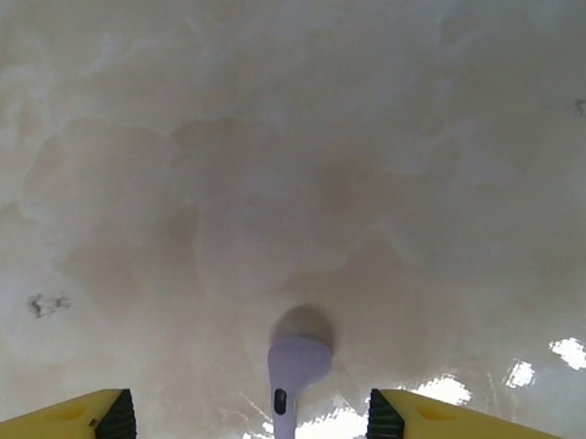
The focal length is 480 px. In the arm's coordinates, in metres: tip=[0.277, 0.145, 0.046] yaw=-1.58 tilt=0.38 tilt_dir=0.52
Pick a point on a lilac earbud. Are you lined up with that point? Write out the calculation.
Lilac earbud: at (294, 377)
Where the gripper would land: (275, 352)
Offset right in the picture ≈ 0.005 m
Offset up in the picture ≈ -0.005 m
Picture right, in the arm's axes = (cos(yaw), sin(yaw)) = (cos(-1.58), sin(-1.58)) = (-0.009, -1.000)
Picture up, in the arm's axes = (-sin(yaw), cos(yaw)) = (1.000, -0.009)
Move = offset right * picture right + offset up * picture up = 0.005 * (-0.009, -1.000) + (-0.005) * (1.000, -0.009) = (-0.005, -0.005) m
Goal = tip + move = (0.277, 0.145) + (-0.005, -0.005) = (0.272, 0.140) m
Distance to move = sqrt((-0.005)^2 + (-0.005)^2) = 0.007 m
Lined up (within 0.02 m)? 0.007 < 0.02, so yes
